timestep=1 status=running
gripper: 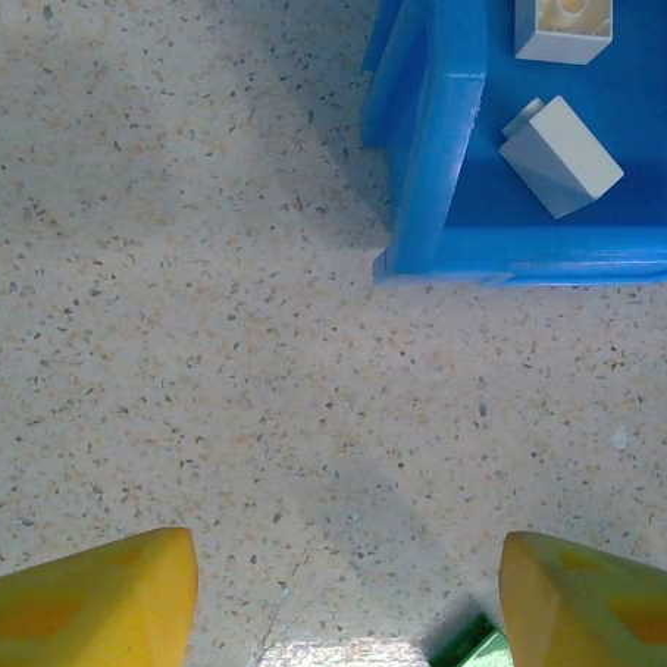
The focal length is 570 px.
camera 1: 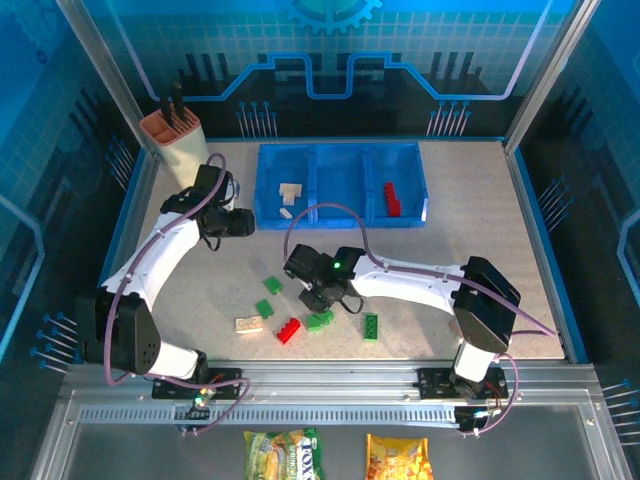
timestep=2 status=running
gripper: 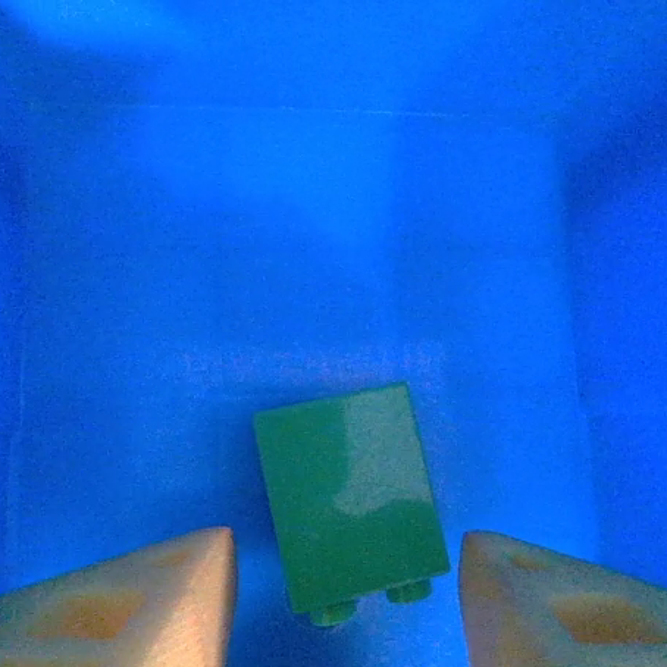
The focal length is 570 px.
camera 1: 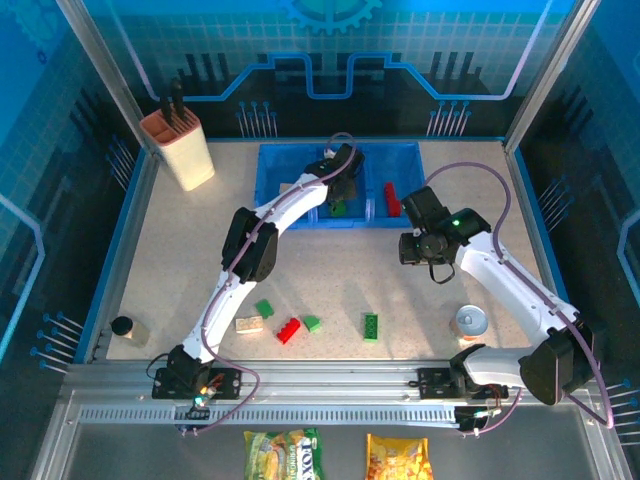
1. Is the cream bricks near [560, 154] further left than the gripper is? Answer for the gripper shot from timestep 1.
Nope
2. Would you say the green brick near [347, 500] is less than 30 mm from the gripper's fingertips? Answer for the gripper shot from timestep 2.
Yep
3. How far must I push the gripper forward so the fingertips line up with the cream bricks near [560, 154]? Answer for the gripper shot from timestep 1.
The cream bricks near [560, 154]: 152 mm.
